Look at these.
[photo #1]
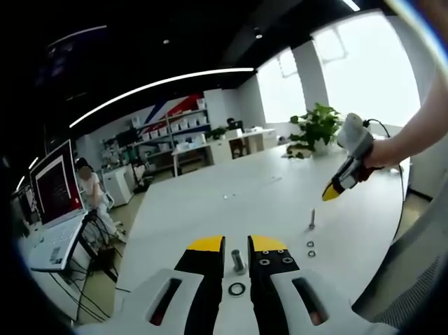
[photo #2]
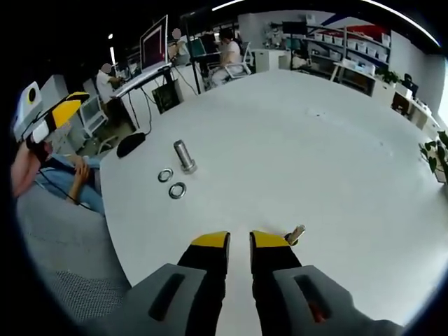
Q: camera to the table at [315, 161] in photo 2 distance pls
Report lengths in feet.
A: 0.8 feet
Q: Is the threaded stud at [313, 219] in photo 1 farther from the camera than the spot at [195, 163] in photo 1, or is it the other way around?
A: the spot at [195, 163] in photo 1
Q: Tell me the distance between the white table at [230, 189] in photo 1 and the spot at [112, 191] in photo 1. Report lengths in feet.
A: 10.6 feet
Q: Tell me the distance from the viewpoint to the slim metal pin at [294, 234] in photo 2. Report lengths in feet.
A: 0.4 feet
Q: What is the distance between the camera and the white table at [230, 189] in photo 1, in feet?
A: 2.3 feet
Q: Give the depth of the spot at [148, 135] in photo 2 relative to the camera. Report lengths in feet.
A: 1.3 feet
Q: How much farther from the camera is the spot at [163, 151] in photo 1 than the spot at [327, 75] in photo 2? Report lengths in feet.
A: 5.5 feet
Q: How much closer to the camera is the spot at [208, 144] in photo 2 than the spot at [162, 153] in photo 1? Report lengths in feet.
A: 15.6 feet
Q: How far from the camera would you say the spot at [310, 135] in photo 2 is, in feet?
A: 1.0 feet
